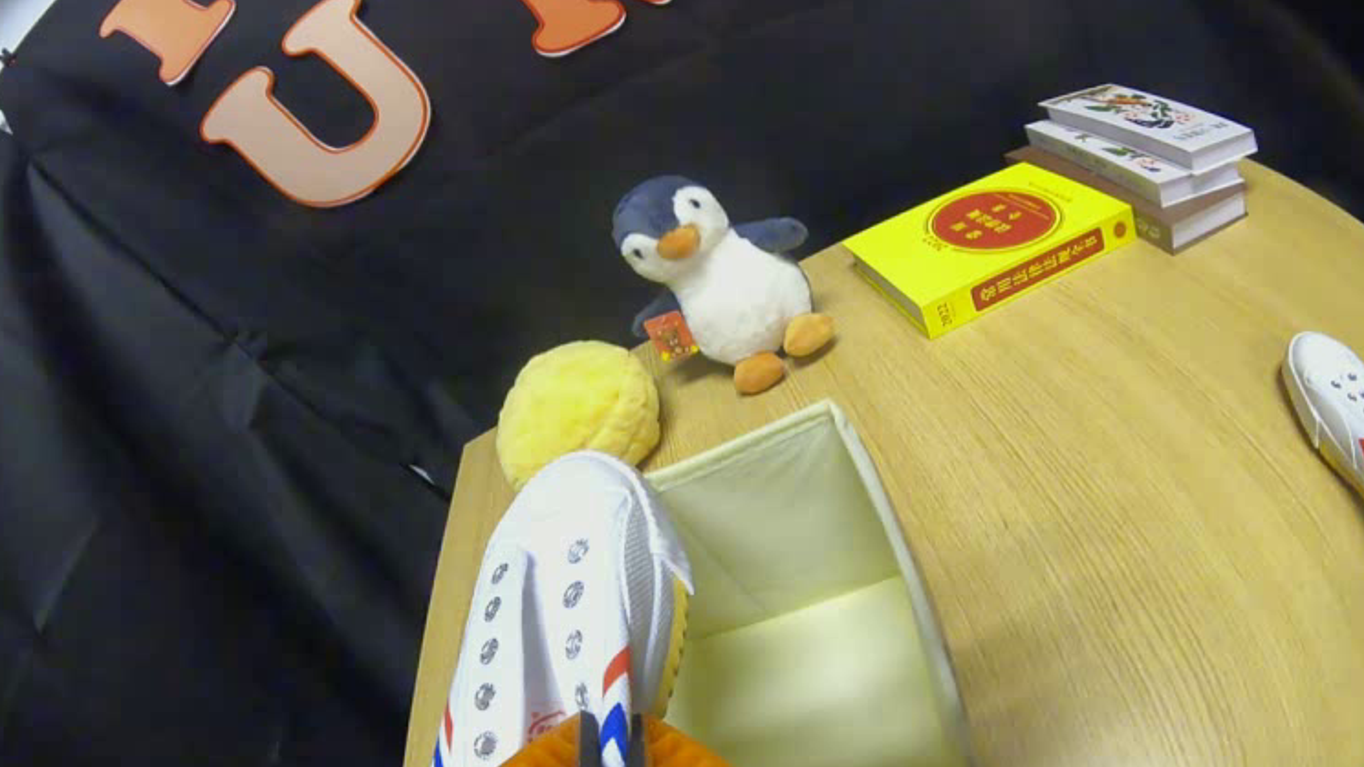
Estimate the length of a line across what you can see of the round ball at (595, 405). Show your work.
True size ≈ 15.0 cm
Endpoints: (497, 424), (660, 394)
Size in pixels = √((660 − 497)² + (424 − 394)²) = 166 px
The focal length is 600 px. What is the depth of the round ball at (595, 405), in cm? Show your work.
Distance from the camera = focal length × true size / size in pixels = 600 × 15.0 / 166 = 54.2 cm
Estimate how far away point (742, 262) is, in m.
0.488
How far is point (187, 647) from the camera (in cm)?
65.2
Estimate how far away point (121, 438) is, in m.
0.671
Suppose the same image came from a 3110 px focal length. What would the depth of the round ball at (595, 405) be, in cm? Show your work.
Distance from the camera = focal length × true size / size in pixels = 3110 × 15.0 / 166 = 281.0 cm
